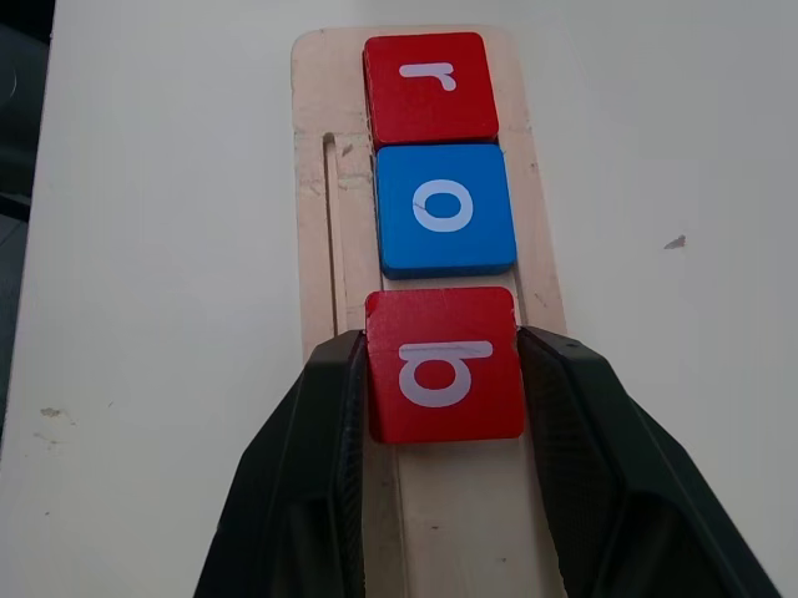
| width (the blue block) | 0.030 metres |
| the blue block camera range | 0.109 metres |
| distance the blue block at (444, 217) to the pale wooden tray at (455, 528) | 0.065 metres |
